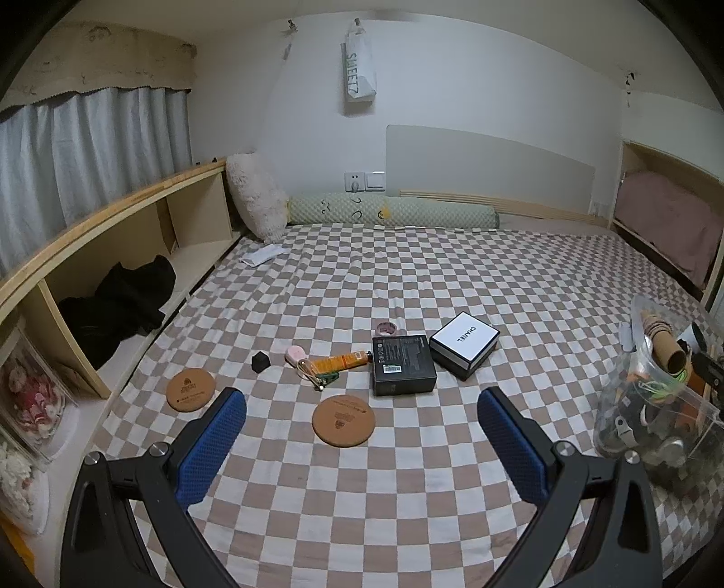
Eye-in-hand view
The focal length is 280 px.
Q1. quick one: x, y, z of the green bolster from the camera in centimetres? axes x right, y down, z forward.
A1. [12.2, -39.2, 104.9]

Q2. Roughly where is the tape roll relative to the camera, in centimetres? Use x right, y down, z forward for the axes and give x, y, z.
A2. [5.7, 3.5, 55.7]

Q3. Give me the signed offset of the orange tube from the camera along each of the axes x right, y down, z forward, in centimetres.
A3. [-3.0, 9.3, 50.0]

